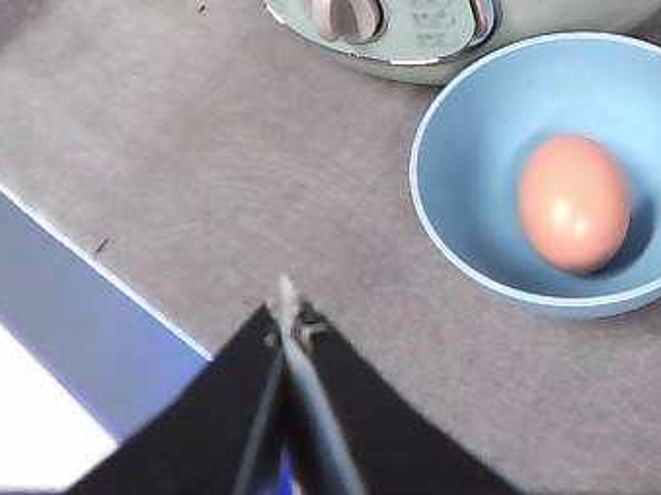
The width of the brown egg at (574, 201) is 1.7 in.
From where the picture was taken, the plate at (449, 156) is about 14.6 in away.
